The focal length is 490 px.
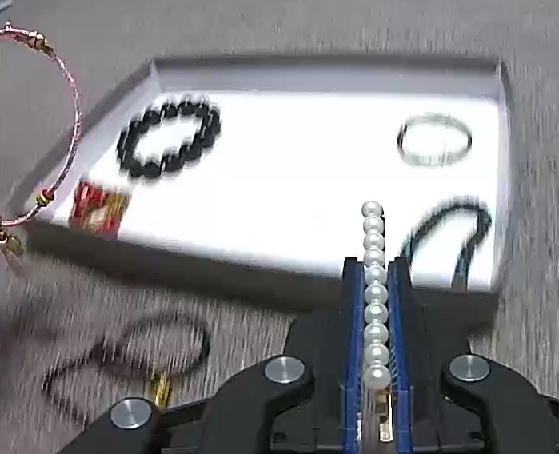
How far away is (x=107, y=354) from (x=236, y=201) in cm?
12.0

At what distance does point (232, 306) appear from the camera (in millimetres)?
240

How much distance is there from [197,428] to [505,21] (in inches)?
17.80

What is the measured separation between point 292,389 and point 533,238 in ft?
0.64

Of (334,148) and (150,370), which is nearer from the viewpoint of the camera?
(150,370)

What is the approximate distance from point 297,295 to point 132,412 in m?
0.15

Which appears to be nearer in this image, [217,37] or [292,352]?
[292,352]

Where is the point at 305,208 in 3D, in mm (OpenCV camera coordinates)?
(15, -11, 280)

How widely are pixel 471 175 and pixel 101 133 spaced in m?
0.27

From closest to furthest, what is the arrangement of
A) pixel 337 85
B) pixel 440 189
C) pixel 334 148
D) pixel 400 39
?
pixel 440 189, pixel 334 148, pixel 337 85, pixel 400 39

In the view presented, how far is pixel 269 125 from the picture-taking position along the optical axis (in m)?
0.35

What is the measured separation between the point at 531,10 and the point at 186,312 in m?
0.42

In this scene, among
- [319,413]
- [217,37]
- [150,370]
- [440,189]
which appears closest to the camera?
[319,413]

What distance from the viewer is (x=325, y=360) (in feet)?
0.29

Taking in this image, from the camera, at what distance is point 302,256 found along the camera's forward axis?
0.26 meters

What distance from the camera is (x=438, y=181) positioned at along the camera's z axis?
0.888 ft

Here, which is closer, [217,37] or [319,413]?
[319,413]

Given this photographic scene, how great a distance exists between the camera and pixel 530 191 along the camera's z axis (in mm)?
250

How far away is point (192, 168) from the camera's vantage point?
0.33 m

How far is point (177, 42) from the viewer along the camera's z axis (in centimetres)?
48.8

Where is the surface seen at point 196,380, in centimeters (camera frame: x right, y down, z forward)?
(-3.9, 7.0, 21.5)

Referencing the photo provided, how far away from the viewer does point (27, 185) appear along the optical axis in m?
0.30

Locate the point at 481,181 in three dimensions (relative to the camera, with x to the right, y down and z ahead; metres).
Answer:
(0.114, -0.024, 0.261)
